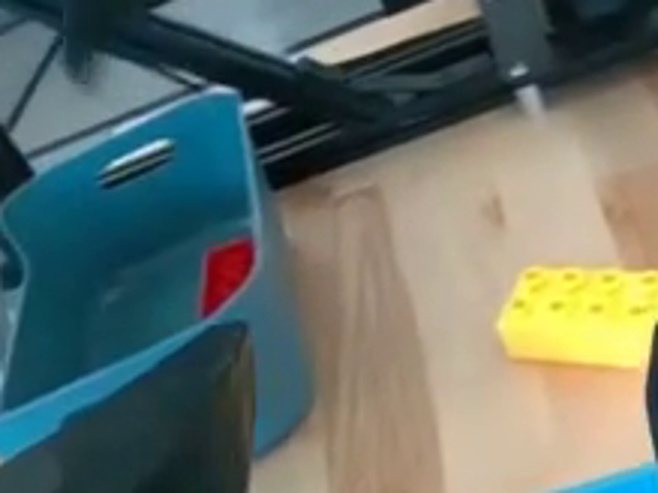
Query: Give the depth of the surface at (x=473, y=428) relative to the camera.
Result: about 37.0 cm
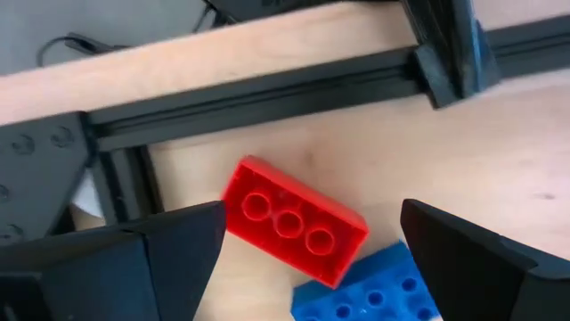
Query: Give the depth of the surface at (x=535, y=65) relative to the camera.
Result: about 11.6 cm
